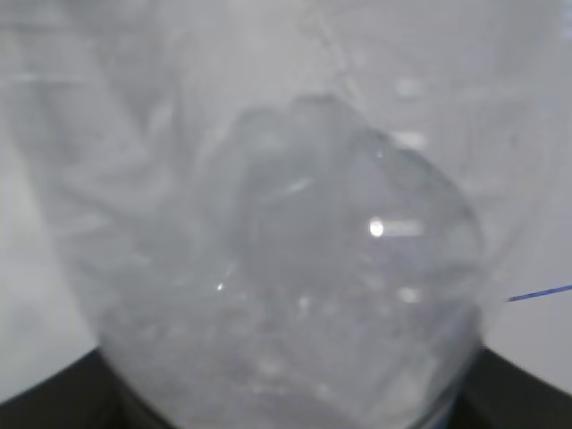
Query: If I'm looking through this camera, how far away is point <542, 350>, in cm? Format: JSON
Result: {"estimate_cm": 37.0}
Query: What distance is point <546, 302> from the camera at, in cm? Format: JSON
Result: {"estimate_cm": 37.1}
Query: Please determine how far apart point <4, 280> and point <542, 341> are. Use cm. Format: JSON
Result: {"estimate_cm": 45.2}
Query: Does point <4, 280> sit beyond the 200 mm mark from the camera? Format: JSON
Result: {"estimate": true}
